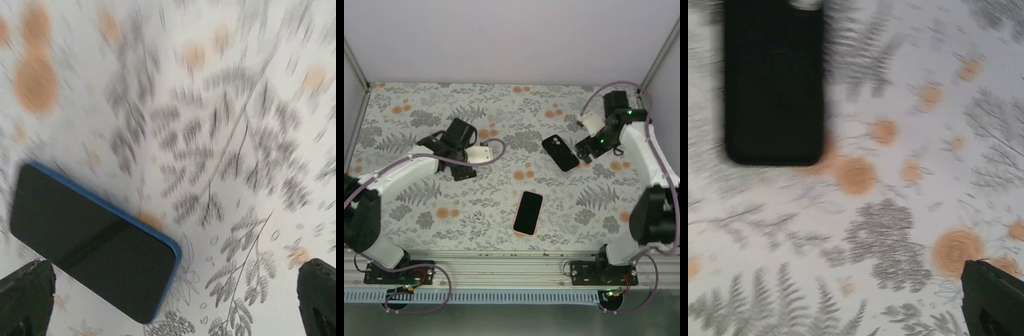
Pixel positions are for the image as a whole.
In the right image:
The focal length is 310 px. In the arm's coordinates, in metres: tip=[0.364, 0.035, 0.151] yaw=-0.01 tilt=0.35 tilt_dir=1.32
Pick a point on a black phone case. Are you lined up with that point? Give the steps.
Black phone case: at (773, 81)
Where the gripper would land: (804, 196)
Offset right in the image ~ -0.022 m
Offset up in the image ~ 0.085 m
Image right, in the arm's axes = (cos(yaw), sin(yaw)) = (cos(-0.01), sin(-0.01)) = (1.000, -0.010)
Image up, in the arm's axes = (-sin(yaw), cos(yaw)) = (0.010, 1.000)
Move = offset right * image right + offset up * image up = -0.022 * (1.000, -0.010) + 0.085 * (0.010, 1.000) = (-0.021, 0.085) m
Goal = tip + move = (0.364, 0.035) + (-0.021, 0.085) = (0.343, 0.120) m
Distance to move = sqrt((-0.021)**2 + 0.085**2) = 0.088 m
Lined up (within 0.02 m)? 0.088 >= 0.02, so no
